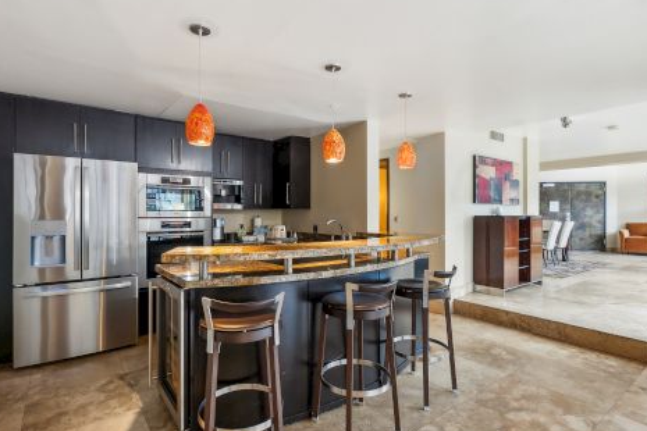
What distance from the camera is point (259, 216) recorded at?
5.50 meters

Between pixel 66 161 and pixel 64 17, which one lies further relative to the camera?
pixel 66 161

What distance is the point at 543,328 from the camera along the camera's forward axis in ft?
13.3

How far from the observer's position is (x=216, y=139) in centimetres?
479

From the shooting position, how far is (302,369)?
2.36 metres

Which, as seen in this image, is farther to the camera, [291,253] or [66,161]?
[66,161]

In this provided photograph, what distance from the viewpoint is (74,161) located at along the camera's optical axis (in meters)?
3.32

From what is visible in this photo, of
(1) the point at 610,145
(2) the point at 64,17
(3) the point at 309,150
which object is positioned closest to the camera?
(2) the point at 64,17

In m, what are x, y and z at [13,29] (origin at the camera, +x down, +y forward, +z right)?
(-1.15, 2.18, -1.92)

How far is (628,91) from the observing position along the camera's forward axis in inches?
139

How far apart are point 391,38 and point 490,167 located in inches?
159

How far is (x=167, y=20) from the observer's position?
6.93 ft

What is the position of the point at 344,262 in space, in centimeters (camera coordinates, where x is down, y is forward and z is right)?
(35, 270, 15)

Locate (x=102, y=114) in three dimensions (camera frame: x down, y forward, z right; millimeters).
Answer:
(-1047, 3689, -2300)

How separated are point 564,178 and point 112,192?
1201 cm

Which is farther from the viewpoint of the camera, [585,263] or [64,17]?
[585,263]

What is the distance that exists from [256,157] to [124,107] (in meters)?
1.88

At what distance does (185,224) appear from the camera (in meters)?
4.16

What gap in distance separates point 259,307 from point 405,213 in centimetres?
432

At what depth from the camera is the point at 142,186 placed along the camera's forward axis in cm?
383

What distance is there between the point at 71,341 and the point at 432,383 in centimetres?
325

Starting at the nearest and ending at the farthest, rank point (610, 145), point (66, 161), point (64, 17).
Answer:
1. point (64, 17)
2. point (66, 161)
3. point (610, 145)

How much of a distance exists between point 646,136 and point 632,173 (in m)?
4.71
